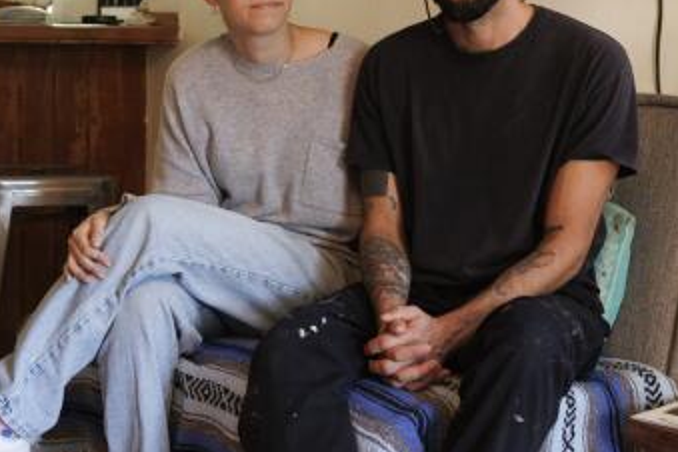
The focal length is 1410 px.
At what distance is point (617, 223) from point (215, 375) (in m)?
0.74

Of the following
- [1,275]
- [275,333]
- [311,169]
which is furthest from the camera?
[1,275]

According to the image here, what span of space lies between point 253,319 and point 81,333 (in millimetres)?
303

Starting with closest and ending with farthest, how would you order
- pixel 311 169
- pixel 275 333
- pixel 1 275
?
1. pixel 275 333
2. pixel 311 169
3. pixel 1 275

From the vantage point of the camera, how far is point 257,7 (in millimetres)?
2570

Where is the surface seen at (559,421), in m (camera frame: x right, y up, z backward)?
(0.34, -0.30, -2.18)

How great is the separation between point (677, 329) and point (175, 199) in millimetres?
898

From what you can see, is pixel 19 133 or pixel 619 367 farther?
pixel 19 133

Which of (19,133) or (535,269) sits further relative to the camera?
(19,133)

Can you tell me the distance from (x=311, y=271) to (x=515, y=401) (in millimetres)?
590

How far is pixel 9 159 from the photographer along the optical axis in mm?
3713

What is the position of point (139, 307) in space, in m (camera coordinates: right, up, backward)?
(-0.33, -0.13, -2.34)

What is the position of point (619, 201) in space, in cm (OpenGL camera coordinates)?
(50, 4, -254)

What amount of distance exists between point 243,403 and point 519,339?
1.42 feet

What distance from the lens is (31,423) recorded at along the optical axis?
7.70 feet

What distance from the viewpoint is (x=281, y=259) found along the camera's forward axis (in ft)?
8.05

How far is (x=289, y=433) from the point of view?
2.04 metres

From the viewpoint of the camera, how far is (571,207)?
7.44 feet

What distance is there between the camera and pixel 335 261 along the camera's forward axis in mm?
2517

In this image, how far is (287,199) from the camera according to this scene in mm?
2617

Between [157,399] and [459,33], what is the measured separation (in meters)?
0.81

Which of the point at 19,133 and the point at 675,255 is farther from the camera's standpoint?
the point at 19,133

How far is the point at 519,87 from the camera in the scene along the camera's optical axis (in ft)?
7.78
